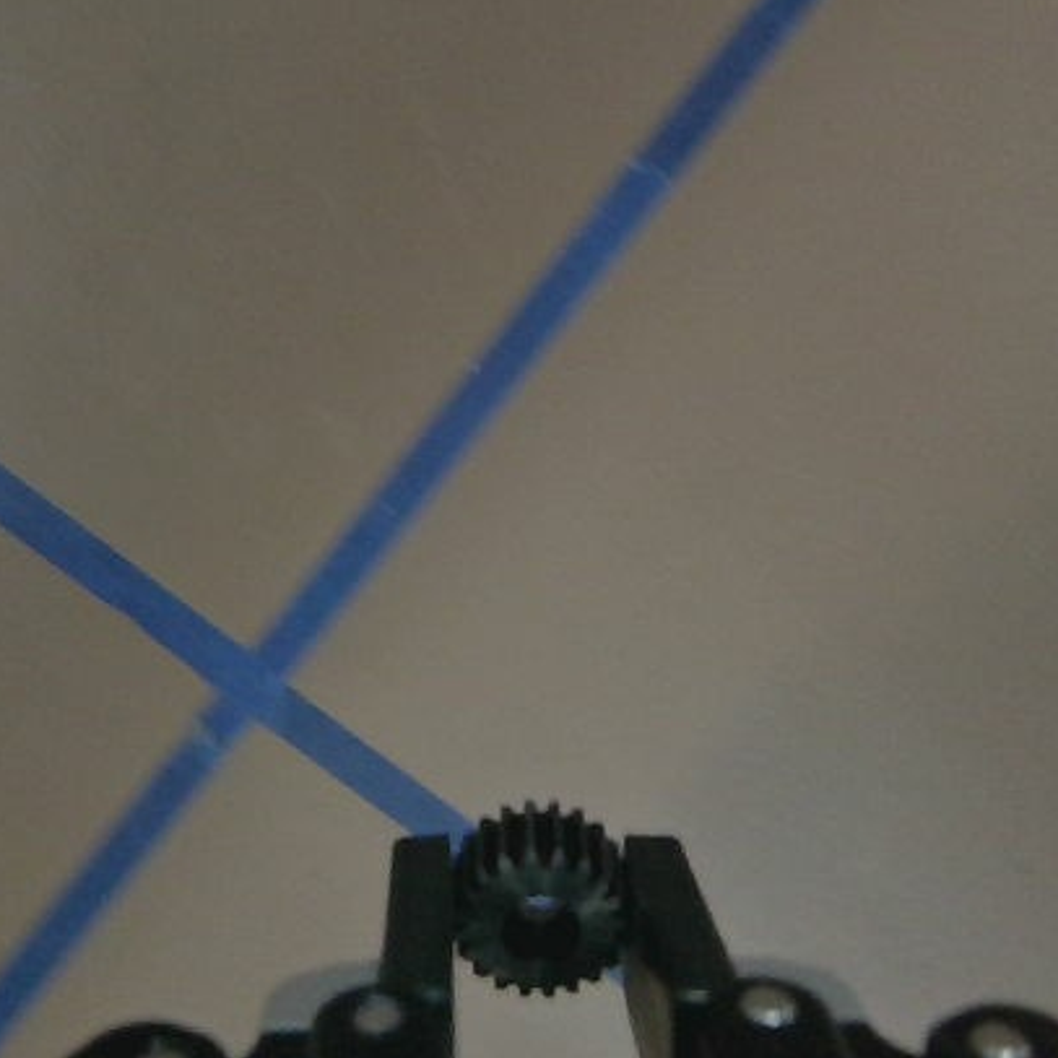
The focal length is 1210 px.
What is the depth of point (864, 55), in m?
0.25
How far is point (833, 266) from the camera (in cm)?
25.7
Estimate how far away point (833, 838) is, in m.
0.28
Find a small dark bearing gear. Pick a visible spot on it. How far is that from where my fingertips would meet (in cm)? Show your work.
Where the fingertips would meet: at (535, 917), depth ≈ 16.0 cm
Small dark bearing gear: at (541, 921), depth ≈ 14.4 cm
Ahead = object depth - fingertip depth = 14.4 - 16.0 = -1.6 cm
Right of the fingertips ≈ 0.0 cm
Down from the fingertips ≈ -0.5 cm
Total distance = sqrt(ahead^2 + right^2 + down^2) = sqrt((-1.6)^2 + 0.0^2 + (-0.5)^2) = 1.7 cm
